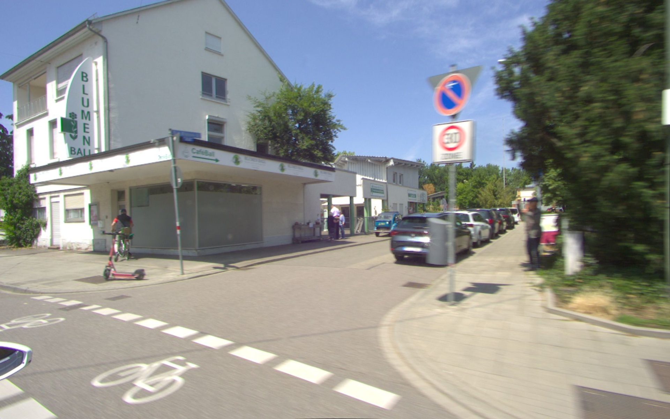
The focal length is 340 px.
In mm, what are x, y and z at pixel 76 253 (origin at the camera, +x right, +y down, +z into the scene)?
(-11858, 1653, 15689)

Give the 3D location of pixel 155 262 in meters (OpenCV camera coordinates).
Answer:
(-6.14, 1.51, 11.68)

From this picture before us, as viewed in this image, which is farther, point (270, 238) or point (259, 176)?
point (270, 238)

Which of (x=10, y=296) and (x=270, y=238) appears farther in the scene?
(x=270, y=238)

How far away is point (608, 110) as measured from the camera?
15.7 ft

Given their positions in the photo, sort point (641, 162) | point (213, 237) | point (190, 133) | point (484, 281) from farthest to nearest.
1. point (213, 237)
2. point (190, 133)
3. point (484, 281)
4. point (641, 162)

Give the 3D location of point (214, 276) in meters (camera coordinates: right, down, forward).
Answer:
(-3.19, 1.53, 9.05)

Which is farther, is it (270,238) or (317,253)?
(270,238)

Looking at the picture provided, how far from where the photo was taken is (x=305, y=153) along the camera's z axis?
2099 centimetres

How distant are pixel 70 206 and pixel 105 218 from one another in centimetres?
370

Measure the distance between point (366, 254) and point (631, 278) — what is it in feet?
27.4

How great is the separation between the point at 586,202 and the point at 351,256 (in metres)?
7.67

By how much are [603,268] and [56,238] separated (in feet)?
77.0

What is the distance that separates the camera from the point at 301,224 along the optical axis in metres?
17.5

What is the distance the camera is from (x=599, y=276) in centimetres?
547

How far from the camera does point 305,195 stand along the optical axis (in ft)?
60.1

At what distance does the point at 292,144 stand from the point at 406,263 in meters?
12.8

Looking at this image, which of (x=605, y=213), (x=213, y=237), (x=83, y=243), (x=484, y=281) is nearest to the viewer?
(x=605, y=213)

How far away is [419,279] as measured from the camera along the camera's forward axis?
784 centimetres

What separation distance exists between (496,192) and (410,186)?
2248 centimetres

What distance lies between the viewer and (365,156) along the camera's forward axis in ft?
106

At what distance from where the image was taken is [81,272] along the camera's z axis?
32.8 feet

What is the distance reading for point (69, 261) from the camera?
13.0 metres
